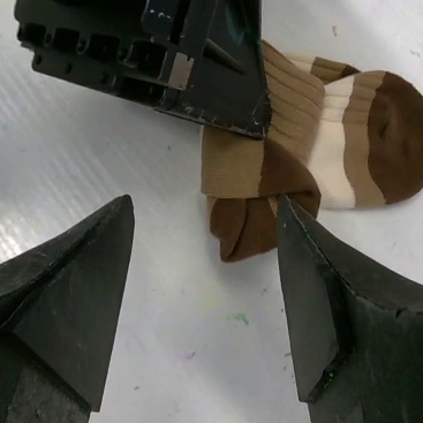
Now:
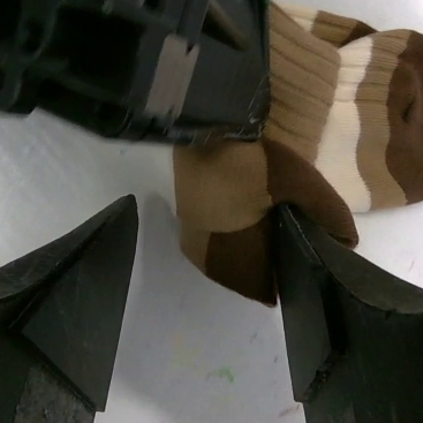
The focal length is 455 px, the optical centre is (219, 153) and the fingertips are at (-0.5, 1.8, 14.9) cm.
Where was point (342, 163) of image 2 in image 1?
[331, 167]
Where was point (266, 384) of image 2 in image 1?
[274, 329]
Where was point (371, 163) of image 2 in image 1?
[355, 168]
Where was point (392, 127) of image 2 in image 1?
[371, 142]
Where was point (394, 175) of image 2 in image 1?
[375, 180]
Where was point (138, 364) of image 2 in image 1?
[175, 306]
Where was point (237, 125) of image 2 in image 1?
[242, 123]
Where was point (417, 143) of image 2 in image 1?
[393, 155]
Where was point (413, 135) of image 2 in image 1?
[388, 148]
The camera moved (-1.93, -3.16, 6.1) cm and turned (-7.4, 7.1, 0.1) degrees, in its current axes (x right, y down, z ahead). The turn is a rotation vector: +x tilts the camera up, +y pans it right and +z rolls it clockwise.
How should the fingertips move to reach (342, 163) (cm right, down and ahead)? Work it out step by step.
Match in image 1: (331, 167)
Lens distortion: small
Corrected for the turn = (331, 167) rotated by (7.4, -7.1, -0.1) degrees = (273, 108)
Parallax in x = 273 − 342 = -69 px
Pixels from centre = 273 − 219 = 54 px
Depth = (focal length × move right − pixels from centre × move ahead) ÷ parallax = (455 × (-1.93) − 54 × 6.1) ÷ (-69) = (-878.15 − 329.4) ÷ (-69) = -1207.55 ÷ (-69) = 17.5 cm
Right of the camera = (x − centre x) × depth ÷ focal length = (342 − 219) × 17.5 ÷ 455 = 4.7 cm
Down from the camera = (y − centre y) × depth ÷ focal length = (163 − 153) × 17.5 ÷ 455 = 0.4 cm
From the fingertips = (right, down, depth) − fingertips = (4.7, 0.4, 17.5) − (-0.5, 1.8, 14.9) = (5.2, -1.4, 2.6) cm
If I closed now, would that point be between the fingertips? no
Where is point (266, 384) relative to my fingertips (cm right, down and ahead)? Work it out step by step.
Match in image 1: (274, 329)
Lens distortion: small
Corrected for the turn = (274, 329) rotated by (7.4, -7.1, -0.1) degrees = (216, 263)
Parallax in y = 263 − 384 = -121 px
Pixels from centre = 263 − 153 = 110 px
Depth = (focal length × move down − pixels from centre × move ahead) ÷ parallax = (455 × (-3.16) − 110 × 6.1) ÷ (-121) = (-1437.8 − 671) ÷ (-121) = -2108.8 ÷ (-121) = 17.4 cm
Right of the camera = (x − centre x) × depth ÷ focal length = (266 − 219) × 17.4 ÷ 455 = 1.8 cm
Down from the camera = (y − centre y) × depth ÷ focal length = (384 − 153) × 17.4 ÷ 455 = 8.8 cm
From the fingertips = (right, down, depth) − fingertips = (1.8, 8.8, 17.4) − (-0.5, 1.8, 14.9) = (2.3, 7.0, 2.5) cm
If I closed now, would that point be between the fingertips? no
